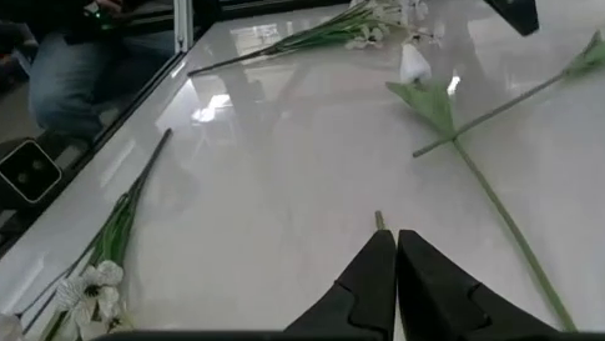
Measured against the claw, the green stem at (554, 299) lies right.
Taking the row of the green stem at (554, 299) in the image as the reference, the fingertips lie above it.
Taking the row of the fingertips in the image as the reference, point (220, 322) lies below it.
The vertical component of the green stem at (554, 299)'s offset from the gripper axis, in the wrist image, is 8.0 cm down.
